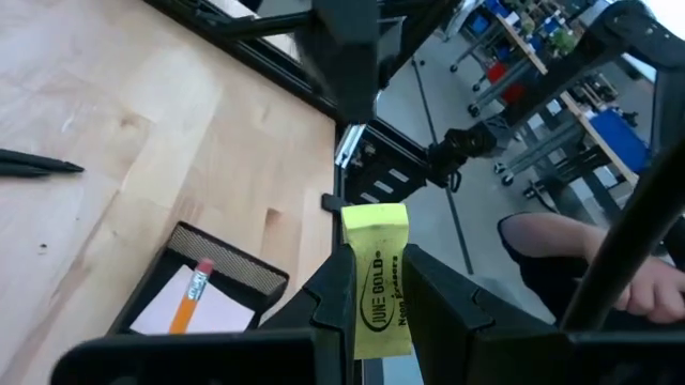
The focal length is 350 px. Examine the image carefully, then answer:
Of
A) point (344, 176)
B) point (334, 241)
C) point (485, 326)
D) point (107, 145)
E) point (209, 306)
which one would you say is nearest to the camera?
point (485, 326)

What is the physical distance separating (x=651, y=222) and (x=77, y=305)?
1.015 feet

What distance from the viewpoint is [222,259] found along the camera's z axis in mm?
291

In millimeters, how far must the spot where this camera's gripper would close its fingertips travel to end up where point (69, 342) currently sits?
238

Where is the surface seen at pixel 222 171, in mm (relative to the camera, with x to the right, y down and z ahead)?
(-138, -27, 388)

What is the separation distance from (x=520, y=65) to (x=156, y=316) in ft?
15.673

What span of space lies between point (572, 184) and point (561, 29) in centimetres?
217.6

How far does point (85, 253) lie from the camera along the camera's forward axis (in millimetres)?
259

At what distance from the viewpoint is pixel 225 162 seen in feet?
1.310

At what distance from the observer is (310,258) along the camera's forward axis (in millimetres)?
399

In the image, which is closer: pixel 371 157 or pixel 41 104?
pixel 41 104

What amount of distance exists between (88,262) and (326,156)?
13.45 inches

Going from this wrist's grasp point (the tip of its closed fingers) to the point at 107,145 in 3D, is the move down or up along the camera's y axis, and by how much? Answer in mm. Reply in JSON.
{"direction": "up", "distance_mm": 65}

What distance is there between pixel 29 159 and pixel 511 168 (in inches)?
160.12

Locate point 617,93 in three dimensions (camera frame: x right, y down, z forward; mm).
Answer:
(3036, -1144, 3826)

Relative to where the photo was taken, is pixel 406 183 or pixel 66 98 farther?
pixel 406 183

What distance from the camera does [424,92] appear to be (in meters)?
3.859

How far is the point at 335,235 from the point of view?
447mm

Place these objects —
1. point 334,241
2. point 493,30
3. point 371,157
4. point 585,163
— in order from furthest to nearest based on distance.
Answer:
point 493,30
point 585,163
point 371,157
point 334,241

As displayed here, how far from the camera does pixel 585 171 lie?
143.24 inches

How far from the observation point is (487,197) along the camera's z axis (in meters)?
3.357

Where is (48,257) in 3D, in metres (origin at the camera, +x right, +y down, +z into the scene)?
(-0.212, 0.044, 0.244)

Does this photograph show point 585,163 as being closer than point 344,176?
No

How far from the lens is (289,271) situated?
370 millimetres

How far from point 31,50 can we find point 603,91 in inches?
189.36

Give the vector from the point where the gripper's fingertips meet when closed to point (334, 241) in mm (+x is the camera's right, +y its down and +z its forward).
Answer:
(-24, 38, 330)

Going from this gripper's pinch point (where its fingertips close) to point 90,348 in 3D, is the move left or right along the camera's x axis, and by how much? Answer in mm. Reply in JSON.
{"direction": "left", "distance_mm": 36}
